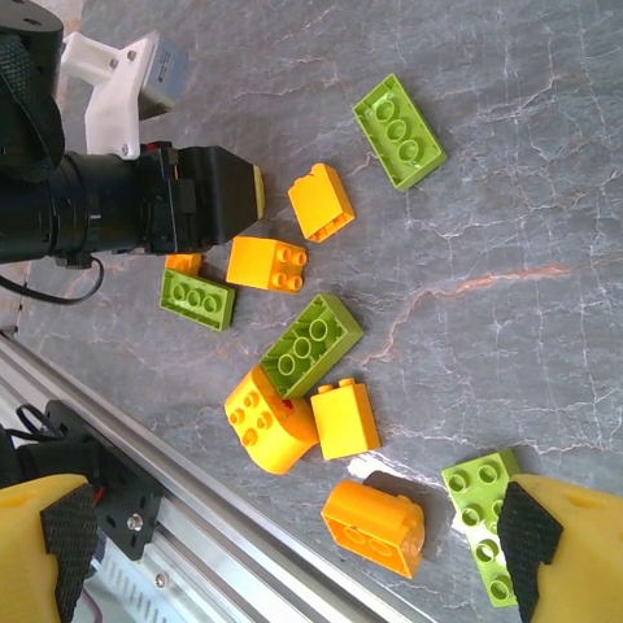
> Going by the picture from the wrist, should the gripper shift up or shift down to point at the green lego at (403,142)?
up
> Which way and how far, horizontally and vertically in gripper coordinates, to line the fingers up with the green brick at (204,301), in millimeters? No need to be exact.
left 67 mm; down 89 mm
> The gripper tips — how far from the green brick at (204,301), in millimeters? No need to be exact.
about 294 mm
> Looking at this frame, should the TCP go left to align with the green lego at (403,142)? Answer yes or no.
no
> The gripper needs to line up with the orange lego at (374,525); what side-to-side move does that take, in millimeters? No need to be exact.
right 40 mm
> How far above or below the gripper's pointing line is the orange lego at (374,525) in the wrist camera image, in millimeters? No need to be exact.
down 137 mm
